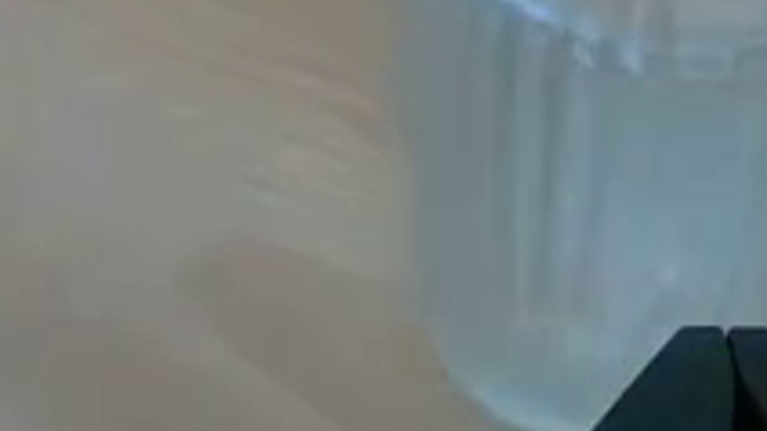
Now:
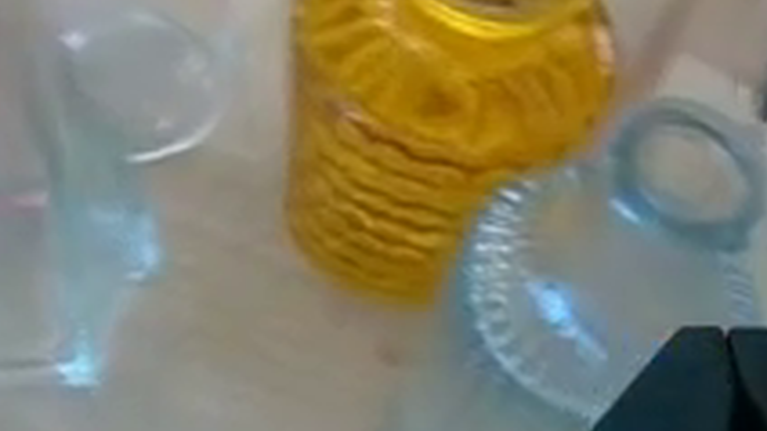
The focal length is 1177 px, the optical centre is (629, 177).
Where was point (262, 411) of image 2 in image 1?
out of view
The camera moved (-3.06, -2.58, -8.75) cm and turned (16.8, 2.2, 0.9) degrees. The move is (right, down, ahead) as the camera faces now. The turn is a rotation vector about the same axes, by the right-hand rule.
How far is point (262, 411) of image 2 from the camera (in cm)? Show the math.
Same point in image 1: out of view, so can't triangulate
Depth by eye ≈ 27.2 cm
